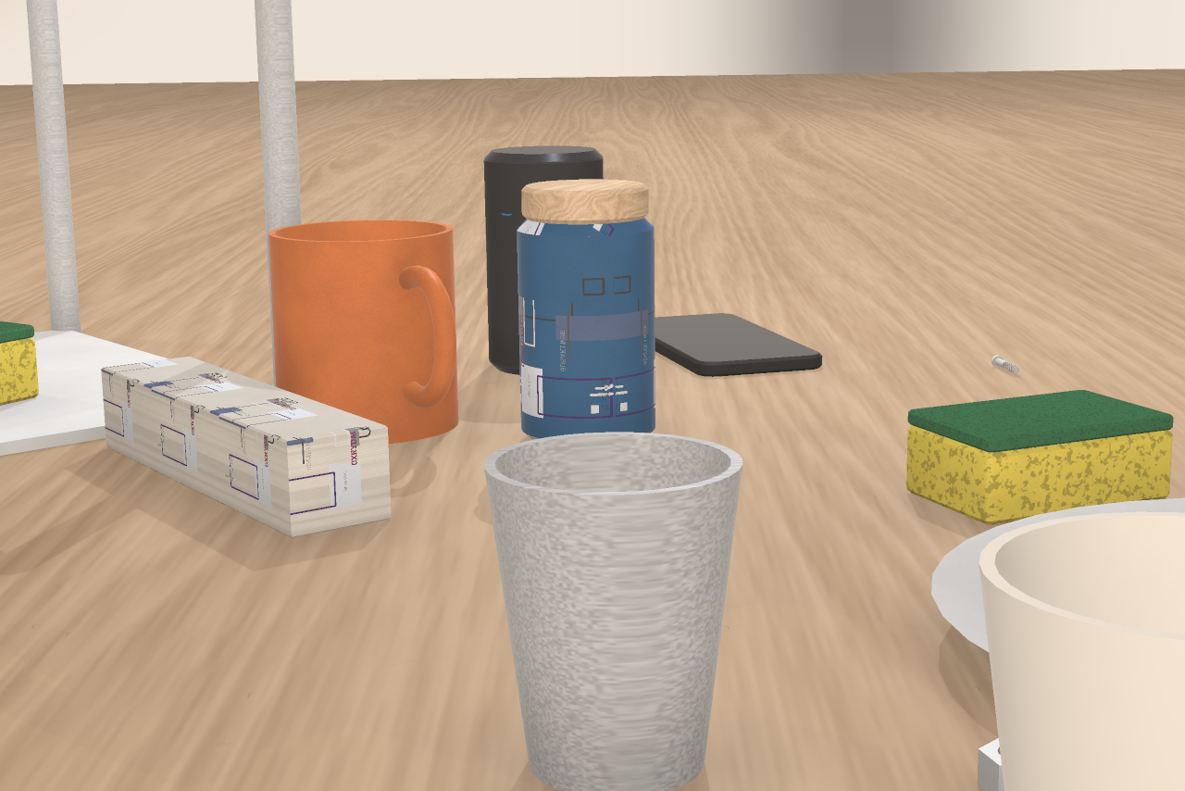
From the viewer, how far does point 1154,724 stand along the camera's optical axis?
1.063ft

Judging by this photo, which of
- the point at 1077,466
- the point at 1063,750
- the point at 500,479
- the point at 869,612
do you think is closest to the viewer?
the point at 1063,750

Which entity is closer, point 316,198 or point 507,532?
point 507,532

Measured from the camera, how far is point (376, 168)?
2351mm

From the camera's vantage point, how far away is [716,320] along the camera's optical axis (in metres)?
1.146

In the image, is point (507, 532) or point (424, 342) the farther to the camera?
point (424, 342)

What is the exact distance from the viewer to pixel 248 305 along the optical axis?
1.282m

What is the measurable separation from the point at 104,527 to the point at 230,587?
0.341 feet

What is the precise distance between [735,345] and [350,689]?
0.540 meters

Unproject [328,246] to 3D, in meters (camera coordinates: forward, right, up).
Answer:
(0.849, -0.121, 0.068)

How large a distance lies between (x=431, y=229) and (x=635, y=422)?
153 mm

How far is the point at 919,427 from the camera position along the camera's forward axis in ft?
2.485

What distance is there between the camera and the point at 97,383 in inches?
38.94

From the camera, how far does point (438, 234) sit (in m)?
0.871

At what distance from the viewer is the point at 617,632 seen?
46.4cm

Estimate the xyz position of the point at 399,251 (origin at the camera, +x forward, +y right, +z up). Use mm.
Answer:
(855, -89, 66)

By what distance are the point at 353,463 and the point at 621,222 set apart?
0.182 meters
